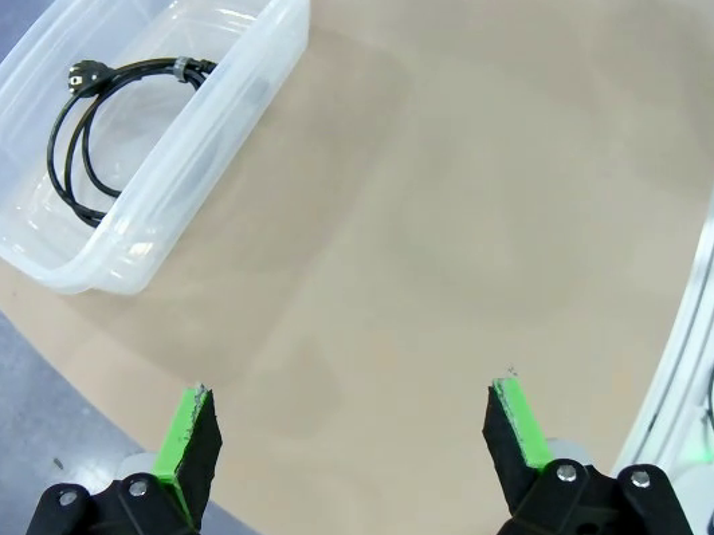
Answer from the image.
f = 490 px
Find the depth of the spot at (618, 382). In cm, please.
34.2cm
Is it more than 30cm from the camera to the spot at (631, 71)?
yes
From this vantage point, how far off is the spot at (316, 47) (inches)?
17.1in
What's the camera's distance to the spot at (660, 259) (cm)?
37.0cm
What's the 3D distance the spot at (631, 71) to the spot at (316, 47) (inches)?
12.9in
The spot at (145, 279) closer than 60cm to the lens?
yes
